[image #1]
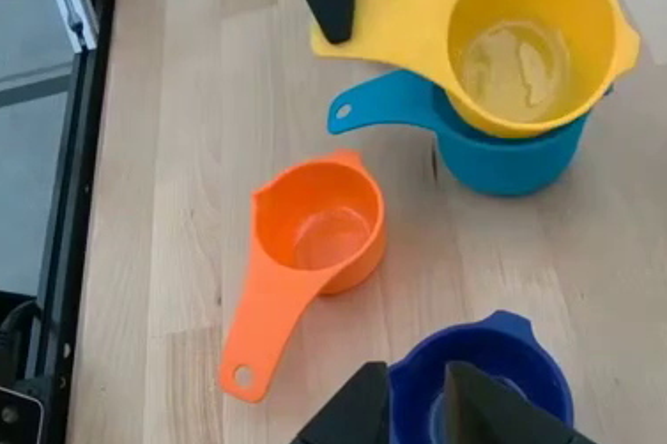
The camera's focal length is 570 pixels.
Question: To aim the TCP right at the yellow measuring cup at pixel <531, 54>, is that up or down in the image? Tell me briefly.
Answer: Go up to aim at the yellow measuring cup at pixel <531, 54>.

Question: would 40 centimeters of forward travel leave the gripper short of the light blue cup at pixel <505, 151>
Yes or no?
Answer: no

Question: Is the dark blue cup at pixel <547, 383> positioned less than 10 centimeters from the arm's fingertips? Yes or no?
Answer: no

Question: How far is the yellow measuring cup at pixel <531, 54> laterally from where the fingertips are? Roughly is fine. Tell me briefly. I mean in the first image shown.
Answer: Roughly 7 centimeters to the right for the yellow measuring cup at pixel <531, 54>.

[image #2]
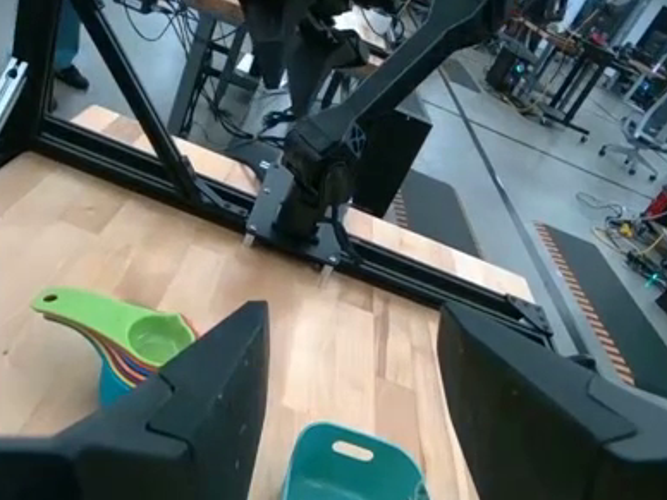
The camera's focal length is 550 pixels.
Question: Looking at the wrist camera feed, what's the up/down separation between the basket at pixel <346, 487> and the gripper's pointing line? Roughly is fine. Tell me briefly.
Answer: Approximately 29 centimeters down.

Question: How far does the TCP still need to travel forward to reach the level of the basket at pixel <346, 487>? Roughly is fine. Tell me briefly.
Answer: The basket at pixel <346, 487> is 25 centimeters ahead.

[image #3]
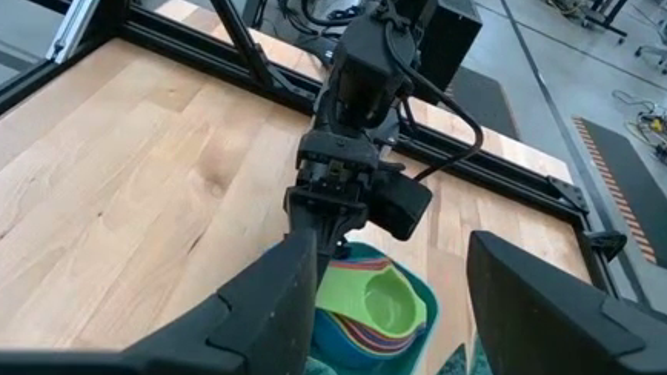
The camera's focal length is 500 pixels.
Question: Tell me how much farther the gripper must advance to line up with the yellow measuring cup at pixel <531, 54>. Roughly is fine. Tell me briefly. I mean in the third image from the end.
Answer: Approximately 19 centimeters.

